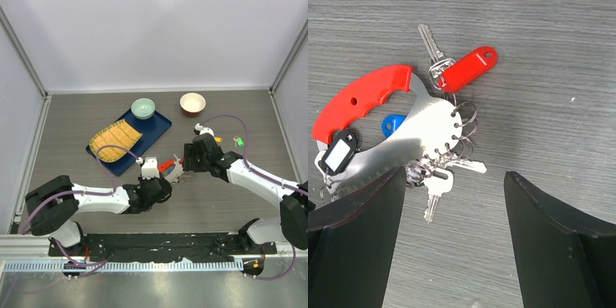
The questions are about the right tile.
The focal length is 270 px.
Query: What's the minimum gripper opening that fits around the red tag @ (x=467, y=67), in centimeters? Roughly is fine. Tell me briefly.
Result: The real width of the red tag @ (x=467, y=67) is roughly 2 centimeters.
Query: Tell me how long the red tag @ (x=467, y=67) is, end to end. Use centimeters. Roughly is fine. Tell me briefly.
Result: Along its longest axis, the red tag @ (x=467, y=67) measures 5 centimeters.
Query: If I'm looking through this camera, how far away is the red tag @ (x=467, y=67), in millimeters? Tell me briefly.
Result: Seen from the camera, the red tag @ (x=467, y=67) lies at a depth of 193 millimeters.
